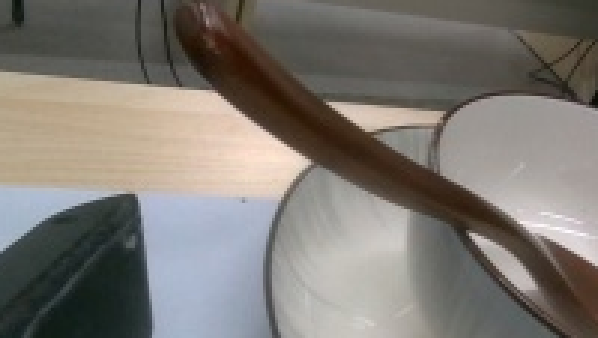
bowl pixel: (578, 192)
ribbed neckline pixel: ribbed neckline not visible
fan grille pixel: not visible
